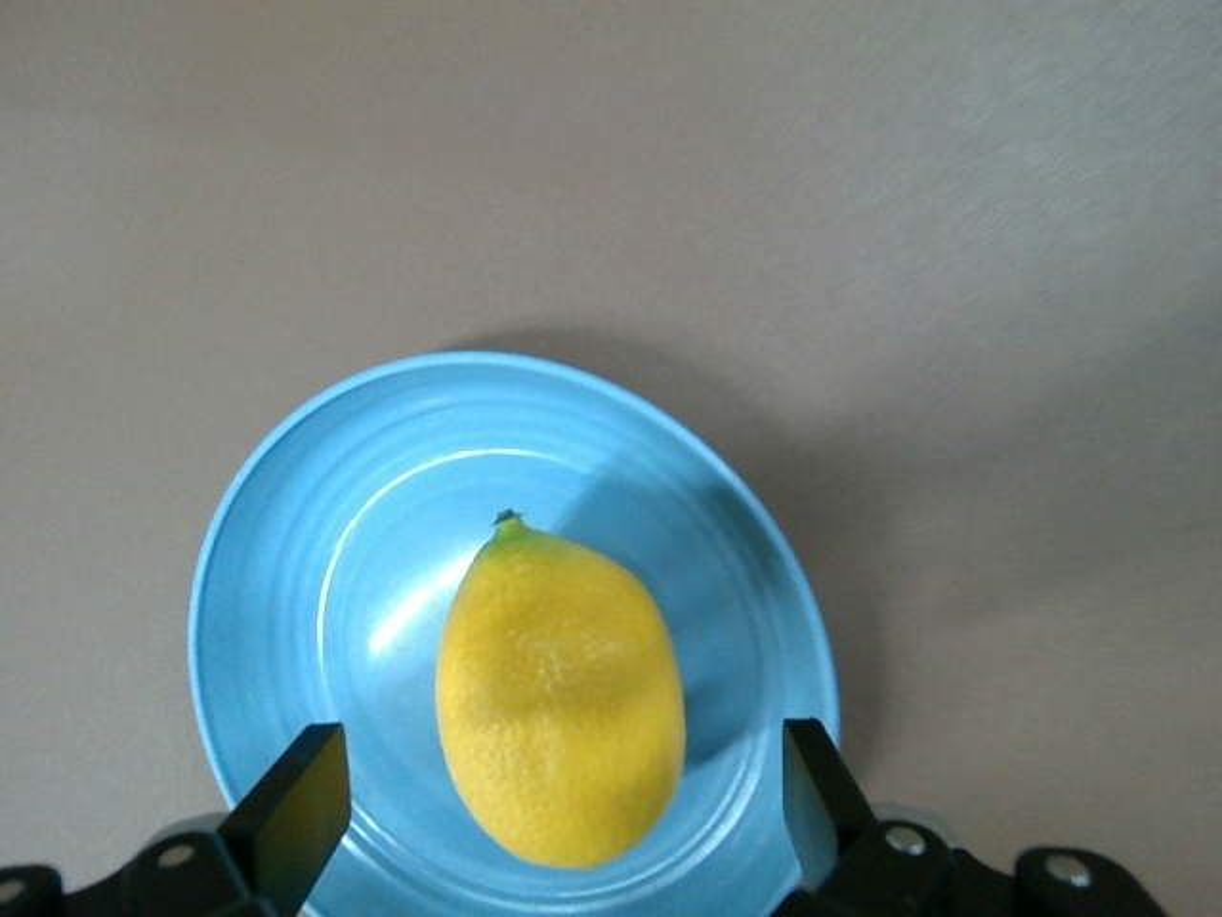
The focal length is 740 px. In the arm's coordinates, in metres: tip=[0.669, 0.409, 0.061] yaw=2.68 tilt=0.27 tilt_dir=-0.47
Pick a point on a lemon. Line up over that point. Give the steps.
Lemon: pixel (560, 696)
Going straight down, the gripper lands at: (567, 730)
Error right in the image ≈ -0.002 m
Error up in the image ≈ 0.008 m
Image right, in the arm's axes = (cos(yaw), sin(yaw)) = (cos(2.68), sin(2.68)) = (-0.895, 0.445)
Image up, in the arm's axes = (-sin(yaw), cos(yaw)) = (-0.445, -0.895)
Move = error right · image right + error up · image up = -0.002 · (-0.895, 0.445) + 0.008 · (-0.445, -0.895) = (-0.002, -0.008) m
Goal = tip + move = (0.669, 0.409) + (-0.002, -0.008) = (0.667, 0.401) m
Distance to move = √((-0.002)² + (-0.008)²) = 0.008 m
Lined up to begin with (within 0.02 m)? 0.008 < 0.02, so yes
